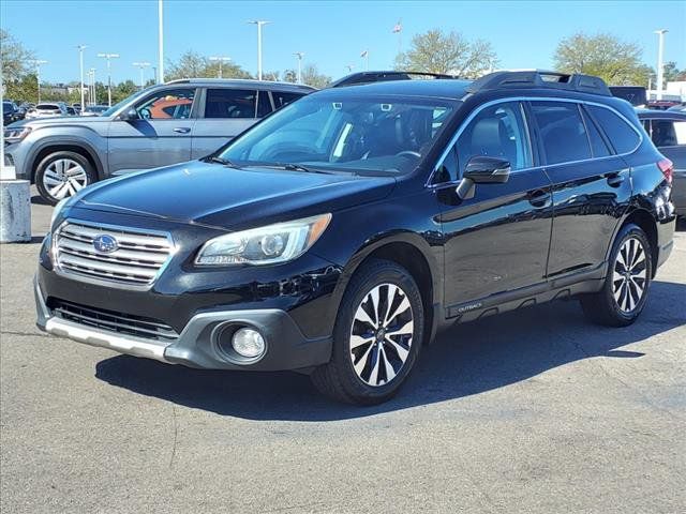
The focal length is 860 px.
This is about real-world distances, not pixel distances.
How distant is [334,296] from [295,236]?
36cm

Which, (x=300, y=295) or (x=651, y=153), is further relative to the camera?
(x=651, y=153)

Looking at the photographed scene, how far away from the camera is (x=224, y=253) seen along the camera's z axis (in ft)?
13.5

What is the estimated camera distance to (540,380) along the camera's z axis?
205 inches

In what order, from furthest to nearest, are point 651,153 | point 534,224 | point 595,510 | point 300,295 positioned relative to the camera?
1. point 651,153
2. point 534,224
3. point 300,295
4. point 595,510

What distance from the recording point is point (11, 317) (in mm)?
6457

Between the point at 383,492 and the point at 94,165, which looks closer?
the point at 383,492

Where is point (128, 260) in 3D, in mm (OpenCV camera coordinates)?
(-1061, 19, 4234)

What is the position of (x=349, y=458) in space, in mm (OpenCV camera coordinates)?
(32, 931, 3951)

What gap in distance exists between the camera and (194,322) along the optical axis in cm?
407

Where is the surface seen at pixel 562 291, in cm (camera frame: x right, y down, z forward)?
(149, 24, 583)

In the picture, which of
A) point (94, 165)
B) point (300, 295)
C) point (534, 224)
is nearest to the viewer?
point (300, 295)

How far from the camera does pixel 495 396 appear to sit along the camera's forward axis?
4867 millimetres

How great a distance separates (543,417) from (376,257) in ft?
4.02

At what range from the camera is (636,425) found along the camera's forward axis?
4477 millimetres

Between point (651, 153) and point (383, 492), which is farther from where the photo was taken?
point (651, 153)

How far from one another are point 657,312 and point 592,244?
1.51m

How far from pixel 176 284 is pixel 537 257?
2.49 meters

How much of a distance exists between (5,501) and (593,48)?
5520cm

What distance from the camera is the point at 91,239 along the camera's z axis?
440 cm

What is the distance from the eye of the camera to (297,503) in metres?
3.51

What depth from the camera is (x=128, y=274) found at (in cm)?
422

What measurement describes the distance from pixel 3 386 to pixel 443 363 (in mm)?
2652
